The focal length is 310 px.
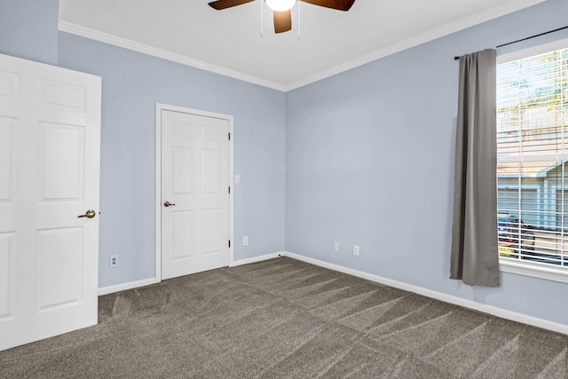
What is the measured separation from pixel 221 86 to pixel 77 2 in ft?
5.87

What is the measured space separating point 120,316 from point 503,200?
350 cm

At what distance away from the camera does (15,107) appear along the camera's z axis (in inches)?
84.8

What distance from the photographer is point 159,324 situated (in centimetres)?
254

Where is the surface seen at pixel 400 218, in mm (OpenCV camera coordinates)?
(1287, 323, 3398)

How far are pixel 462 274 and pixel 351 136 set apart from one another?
1978 mm

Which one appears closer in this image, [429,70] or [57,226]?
[57,226]

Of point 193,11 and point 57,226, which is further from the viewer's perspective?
point 193,11

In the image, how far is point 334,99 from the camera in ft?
13.5

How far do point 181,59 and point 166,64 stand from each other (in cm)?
20

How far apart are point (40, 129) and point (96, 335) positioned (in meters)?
1.60

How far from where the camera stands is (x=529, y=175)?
2.58 meters

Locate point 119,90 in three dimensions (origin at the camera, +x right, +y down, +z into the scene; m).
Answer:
(-1.77, -1.06, 3.30)

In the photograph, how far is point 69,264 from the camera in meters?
2.38

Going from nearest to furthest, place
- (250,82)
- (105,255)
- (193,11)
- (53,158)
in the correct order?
(53,158), (193,11), (105,255), (250,82)

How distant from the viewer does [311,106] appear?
446cm

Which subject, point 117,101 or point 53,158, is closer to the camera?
point 53,158

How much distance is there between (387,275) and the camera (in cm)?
353

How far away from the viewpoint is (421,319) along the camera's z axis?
262cm

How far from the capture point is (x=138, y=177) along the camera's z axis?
345 cm

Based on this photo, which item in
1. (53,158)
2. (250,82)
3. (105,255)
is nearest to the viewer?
(53,158)

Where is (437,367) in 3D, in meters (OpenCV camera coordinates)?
(0.98, 1.13, 1.97)

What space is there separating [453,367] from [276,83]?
13.4ft
